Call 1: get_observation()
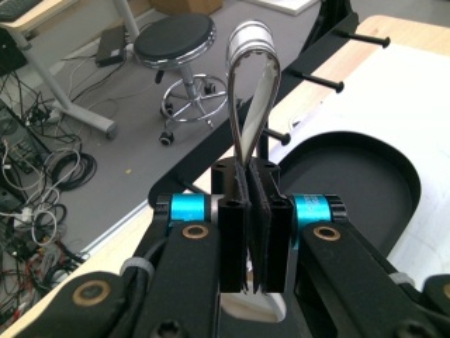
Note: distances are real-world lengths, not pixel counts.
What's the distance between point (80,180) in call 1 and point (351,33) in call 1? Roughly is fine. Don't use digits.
One hundred thirty-two centimetres.
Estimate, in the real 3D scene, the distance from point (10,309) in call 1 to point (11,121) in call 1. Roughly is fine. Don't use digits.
Seventy-six centimetres.
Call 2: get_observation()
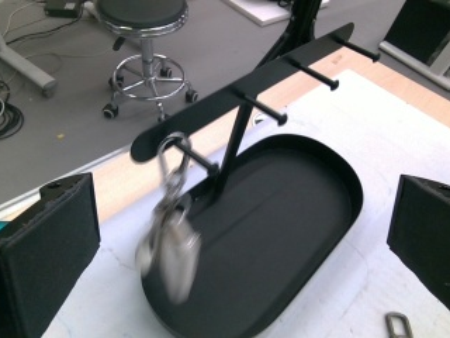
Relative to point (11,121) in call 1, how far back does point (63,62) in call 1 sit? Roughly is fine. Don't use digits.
Eighty centimetres.
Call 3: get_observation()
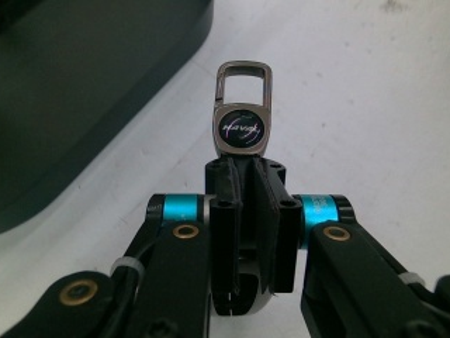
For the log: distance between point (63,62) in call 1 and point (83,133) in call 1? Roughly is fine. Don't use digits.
Eighty-six centimetres.
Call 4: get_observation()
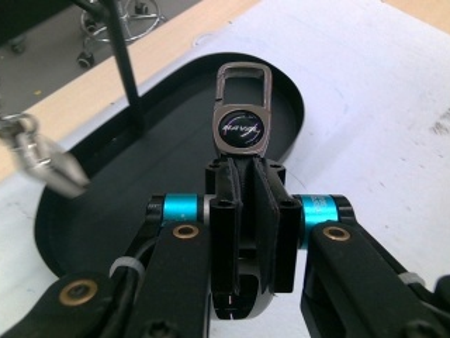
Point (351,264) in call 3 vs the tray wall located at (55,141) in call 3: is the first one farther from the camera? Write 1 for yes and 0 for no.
0
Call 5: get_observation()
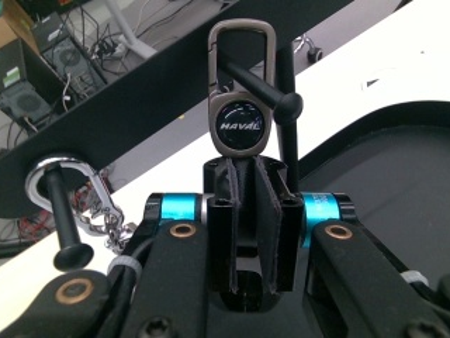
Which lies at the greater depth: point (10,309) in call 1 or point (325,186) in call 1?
Point (10,309) in call 1.
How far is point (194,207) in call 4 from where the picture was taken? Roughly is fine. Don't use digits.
Nine centimetres.
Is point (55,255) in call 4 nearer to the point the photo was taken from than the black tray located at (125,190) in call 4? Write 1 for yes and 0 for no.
1
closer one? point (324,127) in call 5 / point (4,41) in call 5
Point (324,127) in call 5.
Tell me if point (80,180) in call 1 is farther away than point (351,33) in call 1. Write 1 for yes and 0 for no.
1
